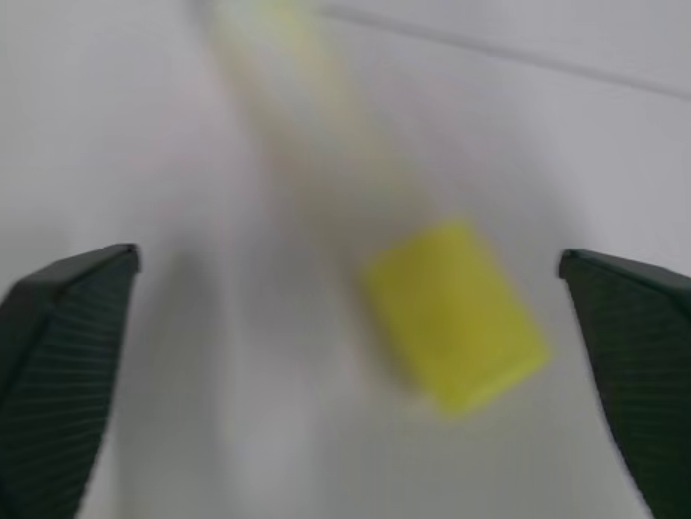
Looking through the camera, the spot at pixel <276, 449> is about 112 millimetres away.
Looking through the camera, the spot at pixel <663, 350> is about 79 millimetres away.
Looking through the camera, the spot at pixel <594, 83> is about 178 millimetres away.
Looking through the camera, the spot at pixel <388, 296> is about 119 millimetres away.
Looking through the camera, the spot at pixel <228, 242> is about 126 millimetres away.
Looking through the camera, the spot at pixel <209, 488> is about 104 millimetres away.
